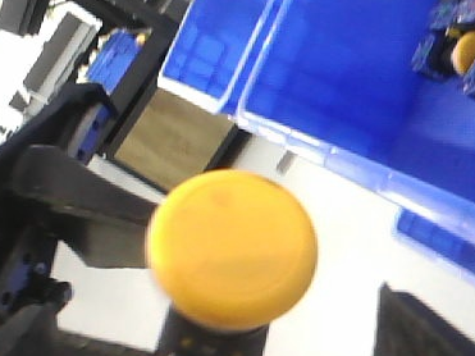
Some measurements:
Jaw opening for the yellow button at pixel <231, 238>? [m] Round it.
Roughly 0.03 meters
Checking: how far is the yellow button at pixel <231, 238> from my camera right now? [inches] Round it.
Roughly 5 inches
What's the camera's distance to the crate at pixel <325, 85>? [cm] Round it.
Roughly 59 centimeters
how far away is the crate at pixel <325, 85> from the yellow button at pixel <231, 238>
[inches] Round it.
Roughly 19 inches
